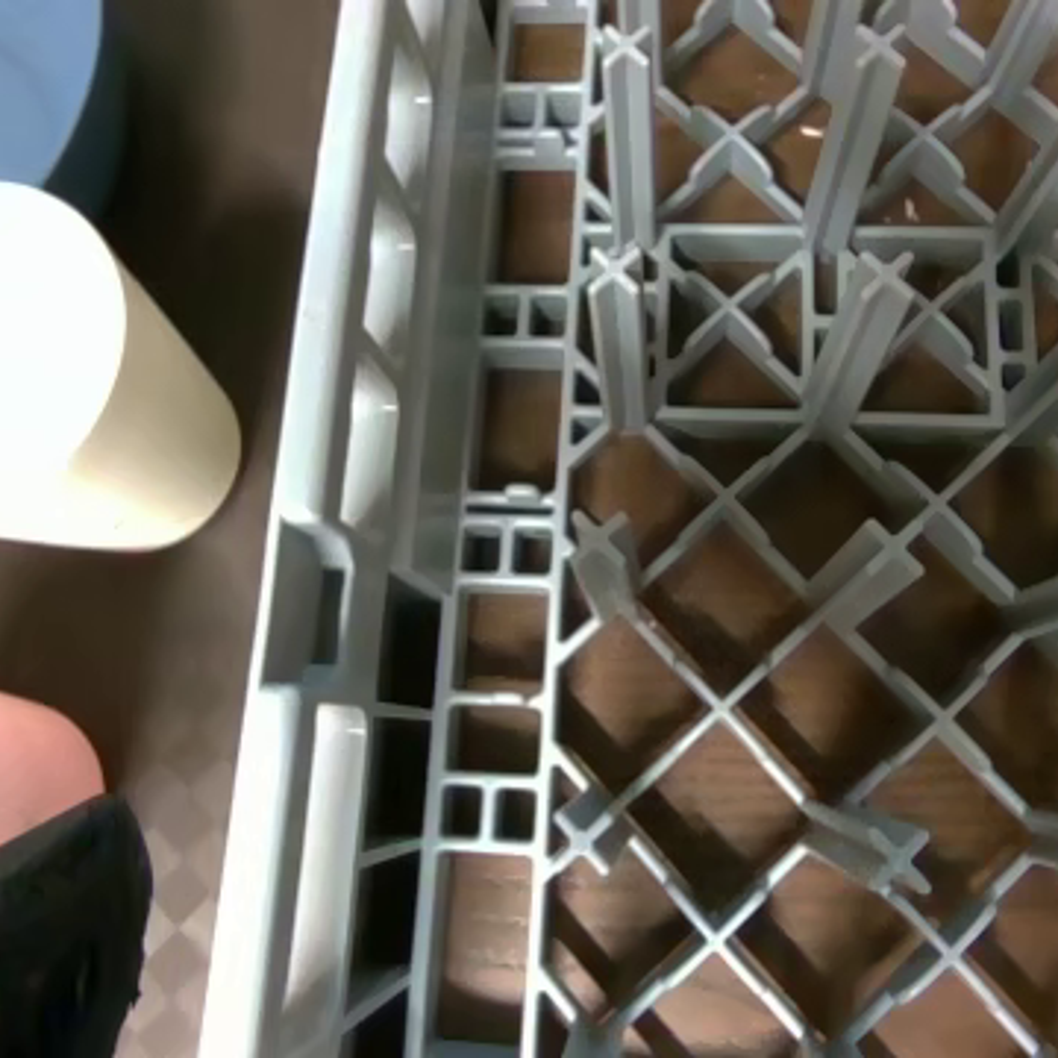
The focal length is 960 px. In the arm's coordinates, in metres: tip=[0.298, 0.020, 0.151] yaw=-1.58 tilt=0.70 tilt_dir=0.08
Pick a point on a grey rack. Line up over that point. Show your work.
Grey rack: pixel (407, 442)
Spot straight below the gripper: (646, 822)
Error right in the image ≈ -0.052 m
Error up in the image ≈ 0.084 m
Image right, in the arm's axes = (cos(yaw), sin(yaw)) = (cos(-1.58), sin(-1.58)) = (-0.009, -1.000)
Image up, in the arm's axes = (-sin(yaw), cos(yaw)) = (1.000, -0.009)
Move = error right · image right + error up · image up = -0.052 · (-0.009, -1.000) + 0.084 · (1.000, -0.009) = (0.084, 0.051) m
Goal = tip + move = (0.298, 0.020) + (0.084, 0.051) = (0.382, 0.071) m
Length of the move = √(0.084² + 0.051²) = 0.098 m
Lined up before moving (within 0.02 m)? 0.098 ≥ 0.02, so no
